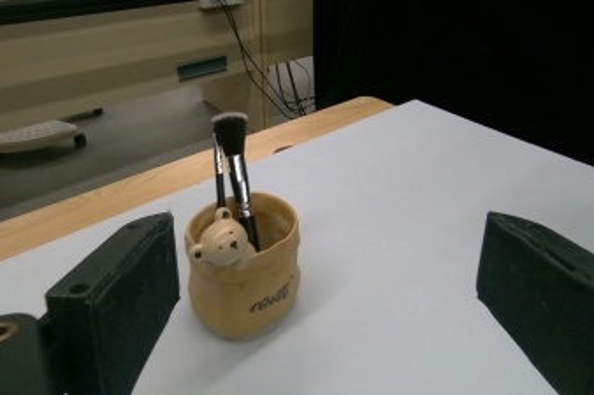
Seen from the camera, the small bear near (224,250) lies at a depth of 0.215 meters.
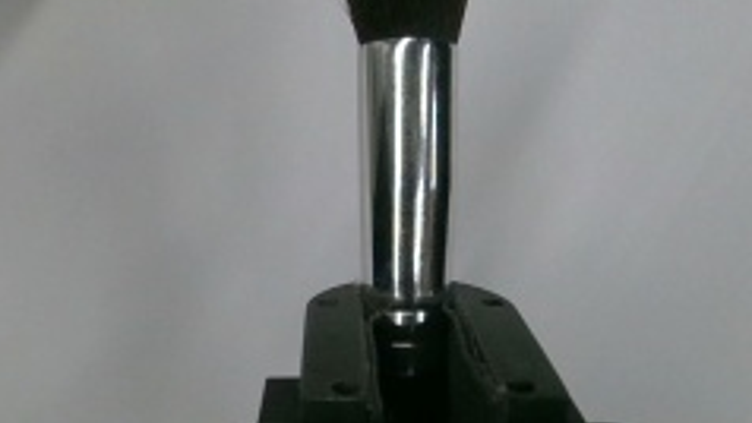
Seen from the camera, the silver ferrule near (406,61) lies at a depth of 0.078 meters.
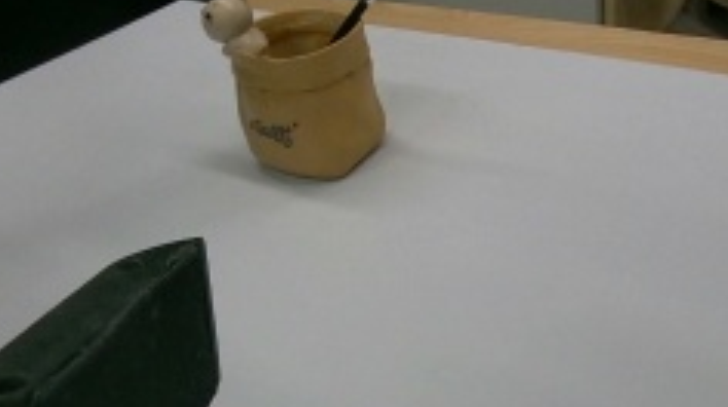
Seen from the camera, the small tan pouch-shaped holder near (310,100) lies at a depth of 0.356 meters.
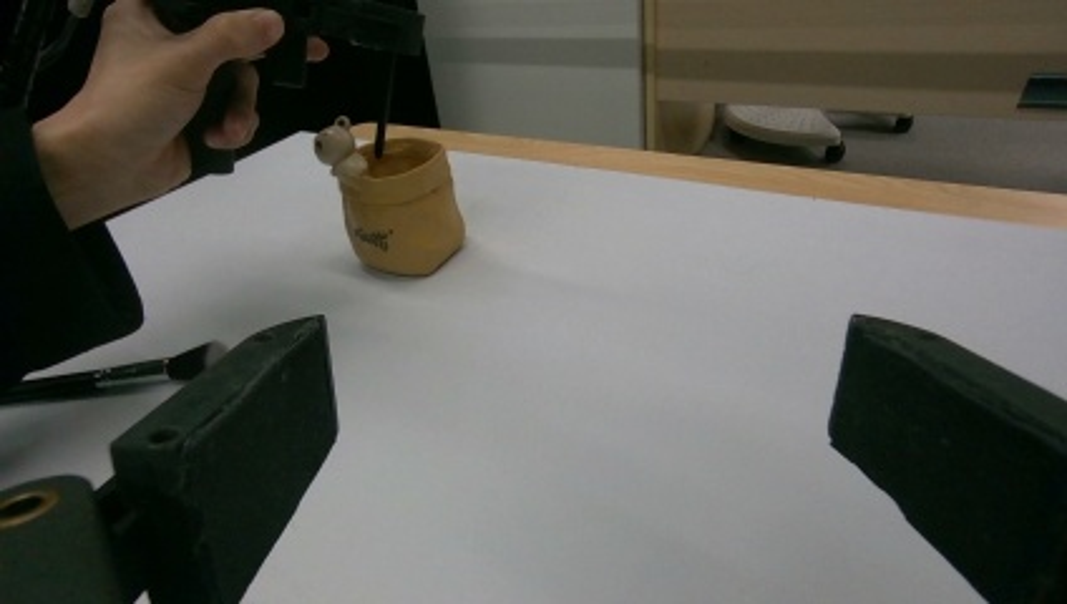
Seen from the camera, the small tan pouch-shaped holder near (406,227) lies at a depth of 0.362 meters.
